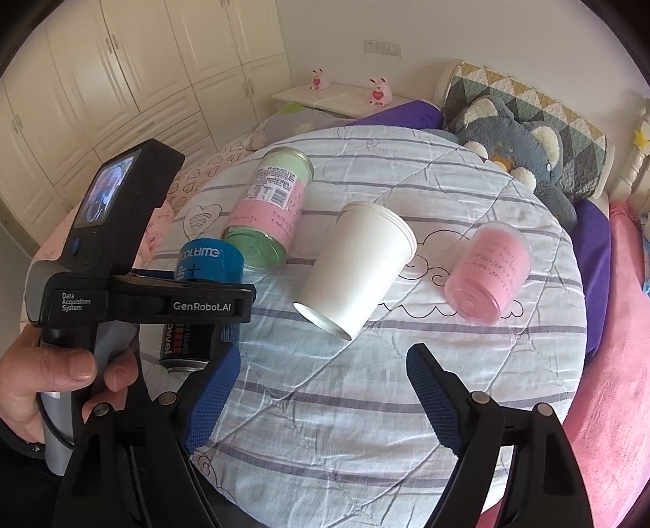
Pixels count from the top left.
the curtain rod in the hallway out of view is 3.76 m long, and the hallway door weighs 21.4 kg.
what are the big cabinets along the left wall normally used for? they're normally used for storing clothes and other household things.
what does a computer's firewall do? filters network traffic
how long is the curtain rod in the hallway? the curtain rod is 3.76 m long.
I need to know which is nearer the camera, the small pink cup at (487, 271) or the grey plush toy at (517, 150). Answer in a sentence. That's the small pink cup.
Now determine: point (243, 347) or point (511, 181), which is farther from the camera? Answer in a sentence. My answer is point (511, 181).
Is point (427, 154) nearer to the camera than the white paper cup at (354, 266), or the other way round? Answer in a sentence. The nearer one is the white paper cup at (354, 266).
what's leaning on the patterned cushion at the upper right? it's a grey plush toy with big ears.
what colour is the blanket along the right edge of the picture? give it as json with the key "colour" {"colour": "pink"}
